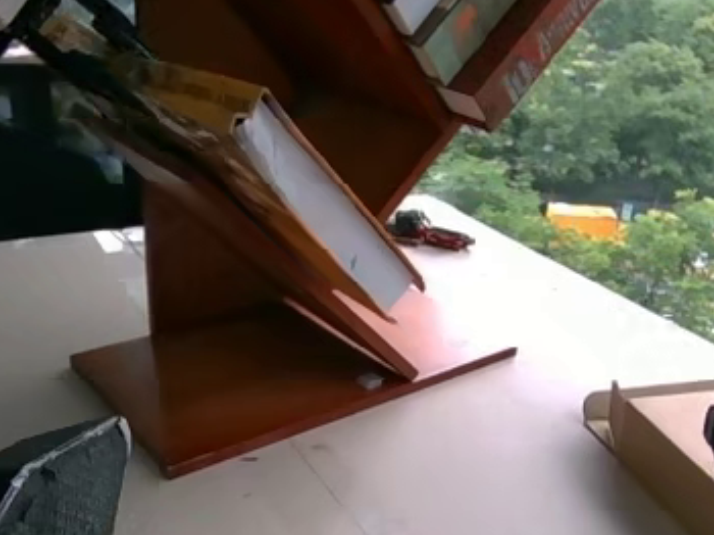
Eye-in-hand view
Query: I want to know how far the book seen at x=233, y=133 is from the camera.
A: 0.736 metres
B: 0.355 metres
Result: B
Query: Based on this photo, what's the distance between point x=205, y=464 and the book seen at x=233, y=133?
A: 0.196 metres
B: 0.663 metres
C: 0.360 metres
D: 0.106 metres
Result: A
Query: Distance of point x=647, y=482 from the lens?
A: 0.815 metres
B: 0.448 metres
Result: B
